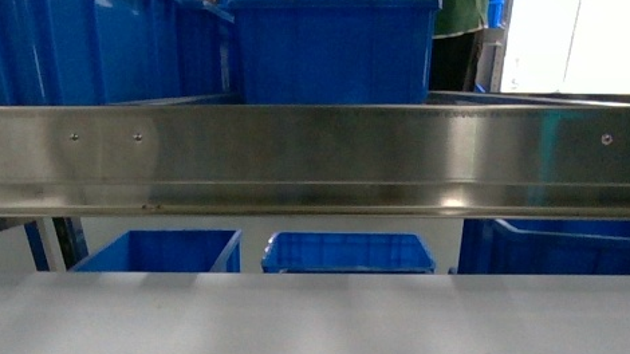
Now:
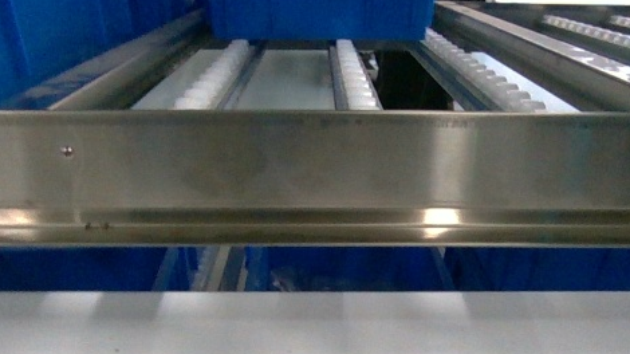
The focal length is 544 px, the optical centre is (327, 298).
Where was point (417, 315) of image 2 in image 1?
[410, 287]
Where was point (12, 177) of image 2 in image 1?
[94, 157]
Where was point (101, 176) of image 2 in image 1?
[161, 156]
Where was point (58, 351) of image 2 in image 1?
[111, 307]
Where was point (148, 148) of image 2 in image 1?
[198, 133]
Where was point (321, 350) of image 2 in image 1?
[328, 308]
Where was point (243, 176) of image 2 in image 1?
[269, 155]
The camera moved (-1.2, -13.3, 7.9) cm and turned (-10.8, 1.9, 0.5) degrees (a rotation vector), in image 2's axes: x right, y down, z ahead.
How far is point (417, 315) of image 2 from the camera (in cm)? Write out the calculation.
Same point in image 1: (410, 287)
Lens distortion: small
Corrected for the turn = (410, 287) rotated by (10.8, -1.9, -0.5) degrees = (393, 182)
Disparity in y = 182 - 315 = -133 px
Pixels from centre = 182 - 298 = -116 px
Depth = (focal length * move down - pixels from centre * move ahead) / disparity = (544 * (-13.3) - (-116) * 7.9) / (-133) = (-7235.2 - (-916.4)) / (-133) = -6318.8 / (-133) = 47.5 cm
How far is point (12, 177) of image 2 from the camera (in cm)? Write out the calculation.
Same point in image 1: (94, 157)
Lens distortion: small
Corrected for the turn = (94, 157) rotated by (10.8, -1.9, -0.5) degrees = (53, 40)
Disparity in y = 40 - 177 = -137 px
Pixels from centre = 40 - 298 = -258 px
Depth = (focal length * move down - pixels from centre * move ahead) / disparity = (544 * (-13.3) - (-258) * 7.9) / (-137) = (-7235.2 - (-2038.2)) / (-137) = -5197 / (-137) = 37.9 cm
